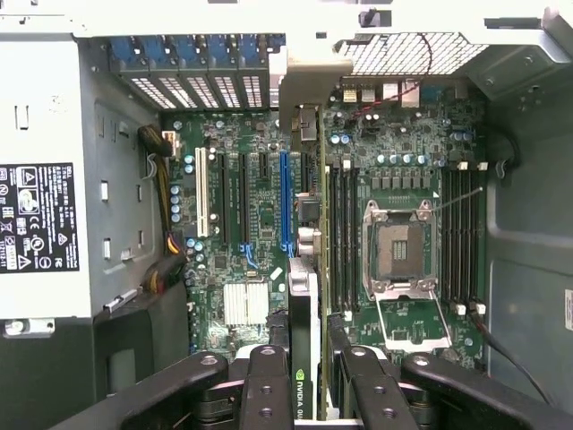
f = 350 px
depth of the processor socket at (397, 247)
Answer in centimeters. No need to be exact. 36 cm, roughly.
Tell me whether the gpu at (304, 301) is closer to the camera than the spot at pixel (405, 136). yes
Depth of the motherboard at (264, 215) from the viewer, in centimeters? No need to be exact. About 35 cm.
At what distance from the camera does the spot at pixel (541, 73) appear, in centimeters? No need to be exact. 25 cm, roughly.
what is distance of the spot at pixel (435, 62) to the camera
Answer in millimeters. I'd estimate 291 mm.
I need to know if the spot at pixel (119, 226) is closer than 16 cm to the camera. no
